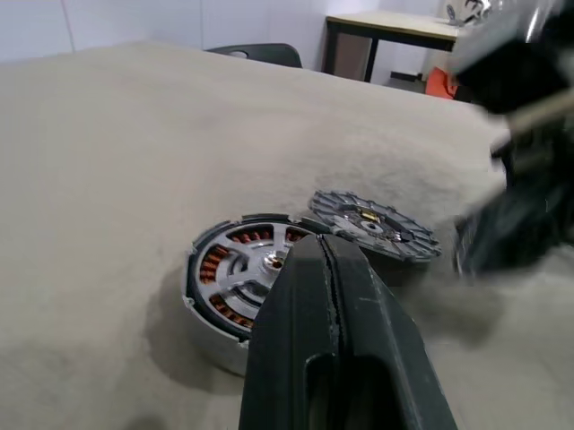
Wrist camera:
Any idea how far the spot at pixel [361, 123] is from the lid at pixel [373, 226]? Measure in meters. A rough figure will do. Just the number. 0.28
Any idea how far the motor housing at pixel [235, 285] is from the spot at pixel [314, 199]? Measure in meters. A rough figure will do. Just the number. 0.09
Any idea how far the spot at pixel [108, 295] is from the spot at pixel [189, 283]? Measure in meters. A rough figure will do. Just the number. 0.05
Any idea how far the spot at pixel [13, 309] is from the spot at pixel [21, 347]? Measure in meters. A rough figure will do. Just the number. 0.03
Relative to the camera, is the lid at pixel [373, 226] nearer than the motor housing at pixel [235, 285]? no
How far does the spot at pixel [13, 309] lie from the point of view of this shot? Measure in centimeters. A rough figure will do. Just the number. 16
